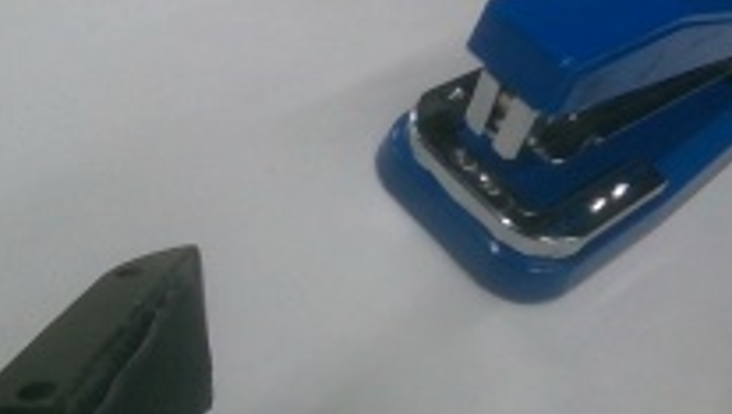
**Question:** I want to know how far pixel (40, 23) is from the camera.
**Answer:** 20.2 centimeters

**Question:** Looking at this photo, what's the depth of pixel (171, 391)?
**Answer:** 8.5 centimeters

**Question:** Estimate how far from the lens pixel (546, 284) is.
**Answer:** 16.9 centimeters

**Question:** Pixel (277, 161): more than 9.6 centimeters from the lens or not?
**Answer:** yes

